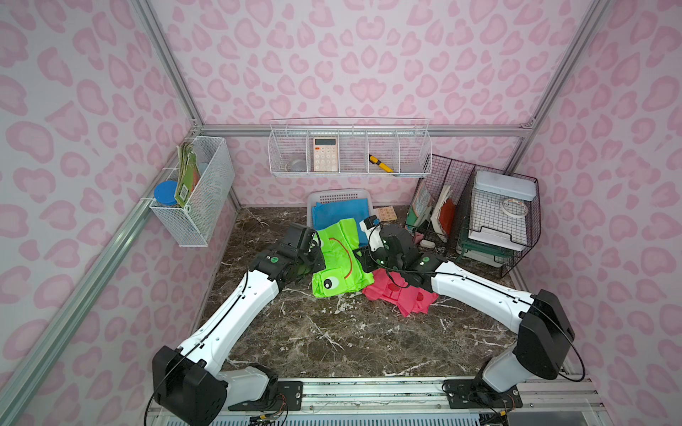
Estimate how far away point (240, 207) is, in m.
1.247
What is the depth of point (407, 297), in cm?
92.5
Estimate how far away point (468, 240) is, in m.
0.918
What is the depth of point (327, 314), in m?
0.906
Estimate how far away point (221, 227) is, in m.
1.159
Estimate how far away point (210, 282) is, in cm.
104.0
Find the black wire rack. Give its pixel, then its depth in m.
(488, 219), 0.898 m
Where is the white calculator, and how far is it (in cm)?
(325, 157), 95.9 cm
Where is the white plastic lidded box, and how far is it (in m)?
(495, 215), 0.907 m
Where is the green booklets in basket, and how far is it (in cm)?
(189, 172), 74.3 cm
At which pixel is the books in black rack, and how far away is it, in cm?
(443, 217), 107.6 cm
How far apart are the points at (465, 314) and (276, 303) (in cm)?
65.3
